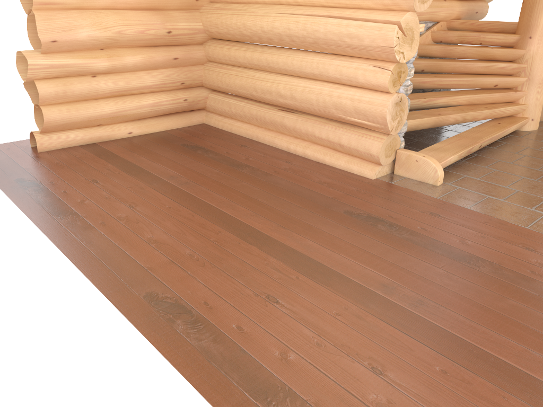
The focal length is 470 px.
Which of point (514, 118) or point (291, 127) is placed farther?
point (514, 118)

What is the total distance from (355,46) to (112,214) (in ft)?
9.26

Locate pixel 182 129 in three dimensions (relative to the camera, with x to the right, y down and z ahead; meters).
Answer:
(-1.25, -1.04, 6.60)

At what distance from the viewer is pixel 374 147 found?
4830mm

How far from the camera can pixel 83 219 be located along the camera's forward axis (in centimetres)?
393

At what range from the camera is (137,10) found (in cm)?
583

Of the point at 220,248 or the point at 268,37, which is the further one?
the point at 268,37

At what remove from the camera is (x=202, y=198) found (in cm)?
436

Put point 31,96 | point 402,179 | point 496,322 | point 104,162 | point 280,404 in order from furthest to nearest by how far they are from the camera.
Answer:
point 31,96
point 104,162
point 402,179
point 496,322
point 280,404

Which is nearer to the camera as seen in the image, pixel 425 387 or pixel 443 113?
pixel 425 387

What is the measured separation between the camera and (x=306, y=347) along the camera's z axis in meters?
2.54

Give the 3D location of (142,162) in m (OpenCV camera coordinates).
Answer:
(-1.45, -0.46, 5.28)

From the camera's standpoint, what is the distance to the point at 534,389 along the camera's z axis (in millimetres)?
2290

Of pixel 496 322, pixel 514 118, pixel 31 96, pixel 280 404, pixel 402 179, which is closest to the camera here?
pixel 280 404

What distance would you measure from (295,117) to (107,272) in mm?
3207

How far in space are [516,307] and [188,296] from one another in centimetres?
203

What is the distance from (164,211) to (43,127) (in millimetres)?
2383

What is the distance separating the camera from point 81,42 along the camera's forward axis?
540cm

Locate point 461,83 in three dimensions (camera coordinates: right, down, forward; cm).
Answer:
(261, -166, 648)

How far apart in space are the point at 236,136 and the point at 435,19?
3435 millimetres

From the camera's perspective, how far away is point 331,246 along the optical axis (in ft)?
11.7

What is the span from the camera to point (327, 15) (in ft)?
15.8

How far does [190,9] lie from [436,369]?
5590 millimetres
